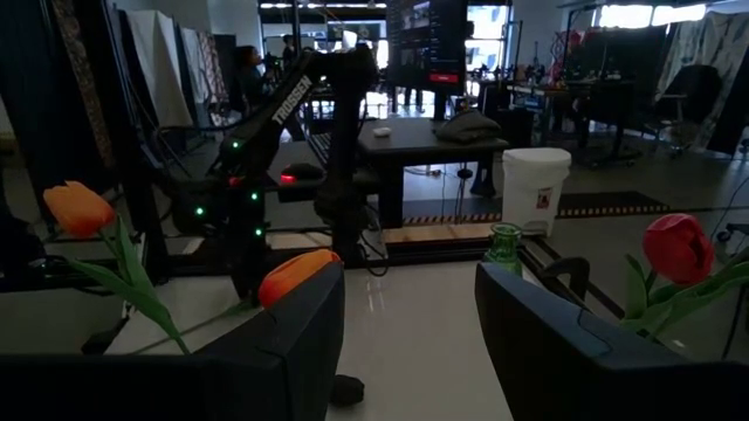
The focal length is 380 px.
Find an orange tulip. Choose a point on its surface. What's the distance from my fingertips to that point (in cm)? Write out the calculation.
Where the fingertips would meet: at (414, 276), depth ≈ 10.9 cm
Orange tulip: at (82, 211), depth ≈ 29.0 cm
Ahead = object depth − fingertip depth = 29.0 − 10.9 = 18.1 cm
Right of the fingertips ≈ -23.8 cm
Down from the fingertips ≈ -1.9 cm
Straight-line distance = √(ahead² + right² + down²) = √(18.1² + (-23.8)² + (-1.9)²) = 30.0 cm
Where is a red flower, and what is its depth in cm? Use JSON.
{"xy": [680, 252], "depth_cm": 20.0}
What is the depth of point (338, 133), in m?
0.679
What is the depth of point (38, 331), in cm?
60.1
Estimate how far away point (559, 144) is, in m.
4.580
